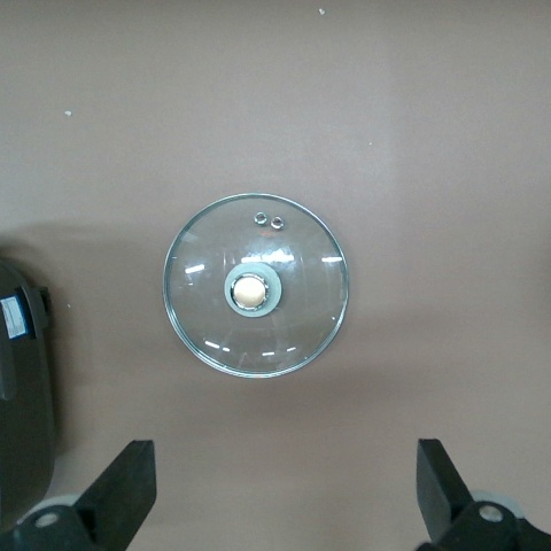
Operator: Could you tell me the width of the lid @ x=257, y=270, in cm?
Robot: Approx. 23.7 cm.
